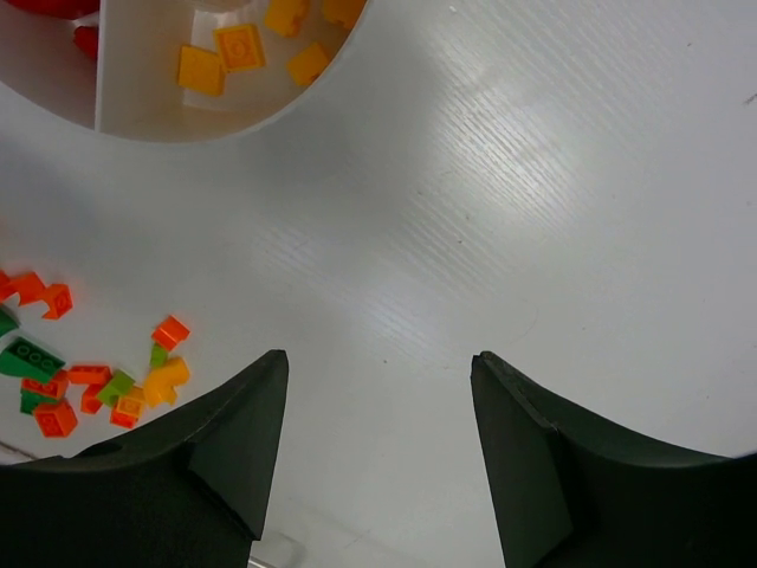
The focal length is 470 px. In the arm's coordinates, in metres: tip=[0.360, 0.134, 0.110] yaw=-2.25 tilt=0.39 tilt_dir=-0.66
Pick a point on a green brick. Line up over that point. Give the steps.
Green brick: pixel (21, 360)
Spot straight below the gripper: (382, 225)
Error right in the image ≈ -0.226 m
Error up in the image ≈ -0.083 m
Image right, in the arm's axes = (cos(yaw), sin(yaw)) = (cos(-2.25), sin(-2.25)) = (-0.628, -0.778)
Image up, in the arm's axes = (-sin(yaw), cos(yaw)) = (0.778, -0.628)
Move = error right × image right + error up × image up = -0.226 × (-0.628, -0.778) + (-0.083) × (0.778, -0.628) = (0.077, 0.228) m
New position = tip + move = (0.360, 0.134) + (0.077, 0.228) = (0.437, 0.362) m
Distance to move = √(0.077² + 0.228²) = 0.241 m
Already lined up (within 0.02 m)? 0.241 ≥ 0.02, so no
